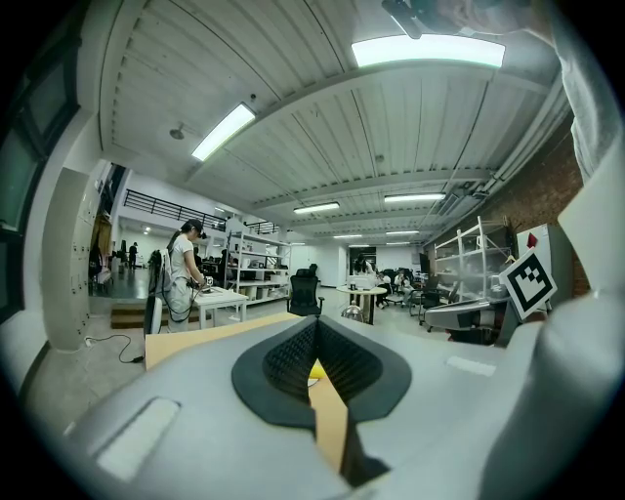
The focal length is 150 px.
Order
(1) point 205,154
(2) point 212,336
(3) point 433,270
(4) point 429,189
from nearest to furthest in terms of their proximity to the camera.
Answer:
(2) point 212,336, (1) point 205,154, (4) point 429,189, (3) point 433,270

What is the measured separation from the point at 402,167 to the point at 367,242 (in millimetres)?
3479

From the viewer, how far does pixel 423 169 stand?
2.065 metres

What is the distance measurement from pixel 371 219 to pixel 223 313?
15.196 ft

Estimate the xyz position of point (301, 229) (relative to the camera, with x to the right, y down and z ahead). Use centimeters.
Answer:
(-49.2, -58.4, 533.6)

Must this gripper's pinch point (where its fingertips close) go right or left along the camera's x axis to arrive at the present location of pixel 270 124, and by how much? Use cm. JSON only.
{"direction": "left", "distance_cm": 55.7}

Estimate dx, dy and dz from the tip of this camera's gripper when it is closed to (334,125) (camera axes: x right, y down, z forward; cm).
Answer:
(23.8, -153.9, 140.3)

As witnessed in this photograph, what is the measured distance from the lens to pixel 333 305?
4.136 metres

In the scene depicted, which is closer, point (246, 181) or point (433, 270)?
point (246, 181)

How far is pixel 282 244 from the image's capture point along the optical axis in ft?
14.620

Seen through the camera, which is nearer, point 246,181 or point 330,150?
point 330,150

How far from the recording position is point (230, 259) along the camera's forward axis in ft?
11.334

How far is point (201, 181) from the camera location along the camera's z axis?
2606 millimetres

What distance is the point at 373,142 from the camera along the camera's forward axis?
5.619 ft

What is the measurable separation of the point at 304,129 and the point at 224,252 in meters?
3.412

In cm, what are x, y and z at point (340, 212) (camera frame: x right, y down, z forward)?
(78.8, -99.7, 438.6)

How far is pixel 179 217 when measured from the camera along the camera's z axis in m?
4.658

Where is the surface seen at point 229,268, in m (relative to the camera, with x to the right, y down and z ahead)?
(-2.062, 0.569, 3.250)

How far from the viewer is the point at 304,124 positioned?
4.969ft

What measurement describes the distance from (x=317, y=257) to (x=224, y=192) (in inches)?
149.89

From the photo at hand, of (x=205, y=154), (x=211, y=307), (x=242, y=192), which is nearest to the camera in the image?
(x=211, y=307)

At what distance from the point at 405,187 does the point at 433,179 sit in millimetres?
719

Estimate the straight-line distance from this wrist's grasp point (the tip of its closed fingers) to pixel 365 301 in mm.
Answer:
3051

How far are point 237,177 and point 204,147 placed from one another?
131.7 centimetres

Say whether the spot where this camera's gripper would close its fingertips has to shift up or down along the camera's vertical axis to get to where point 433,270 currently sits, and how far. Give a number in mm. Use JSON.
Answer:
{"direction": "down", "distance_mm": 920}

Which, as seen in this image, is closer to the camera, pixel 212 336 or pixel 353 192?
pixel 212 336

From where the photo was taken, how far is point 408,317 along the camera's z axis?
108.05 inches
